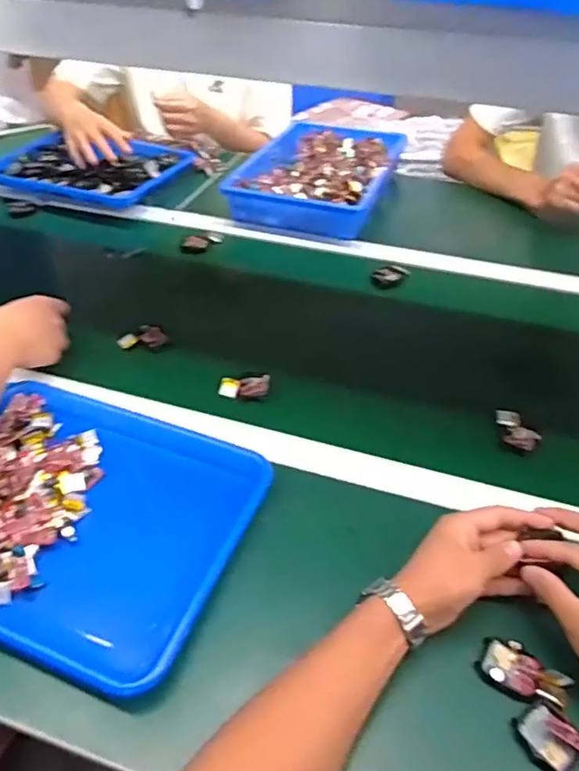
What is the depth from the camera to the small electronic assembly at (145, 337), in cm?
77.6
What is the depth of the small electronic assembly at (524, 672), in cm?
46.5
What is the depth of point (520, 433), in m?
0.643
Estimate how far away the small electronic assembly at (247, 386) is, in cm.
70.8
